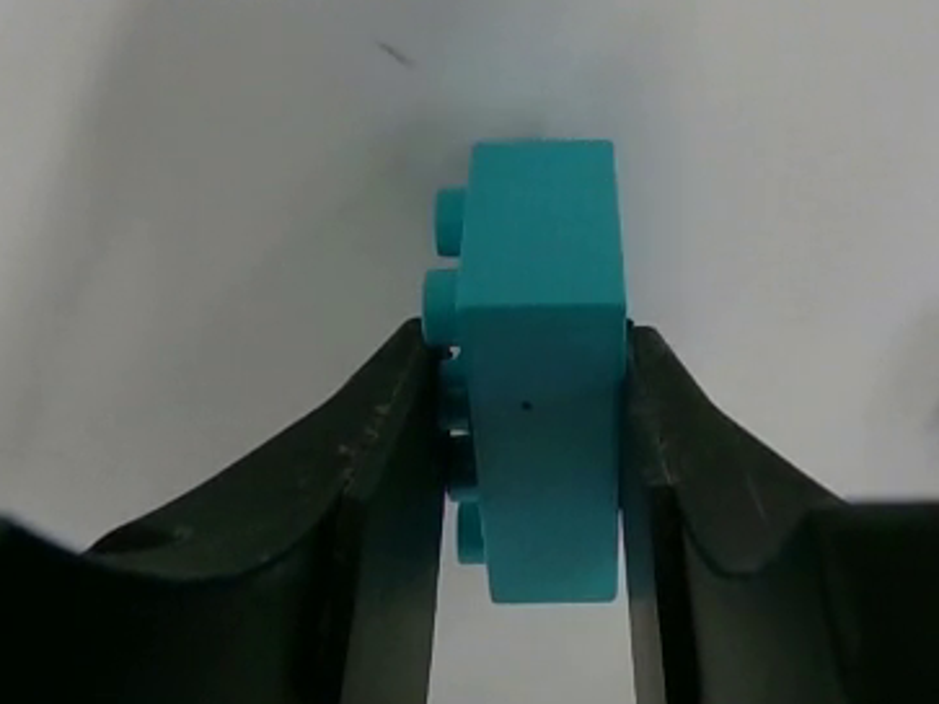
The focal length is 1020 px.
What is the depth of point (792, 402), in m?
0.187
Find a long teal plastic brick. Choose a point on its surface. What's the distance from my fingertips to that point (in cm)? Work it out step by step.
Where the fingertips would meet: at (535, 348), depth: about 14.9 cm
Long teal plastic brick: at (534, 311), depth: about 11.7 cm
Forward = object depth - fingertip depth = 11.7 - 14.9 = -3.2 cm
Right of the fingertips: about 0.1 cm
Down from the fingertips: about -0.8 cm
Distance = sqrt(forward^2 + right^2 + down^2) = sqrt((-3.2)^2 + 0.1^2 + (-0.8)^2) = 3.3 cm
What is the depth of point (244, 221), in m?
0.151
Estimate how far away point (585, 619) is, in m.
0.222
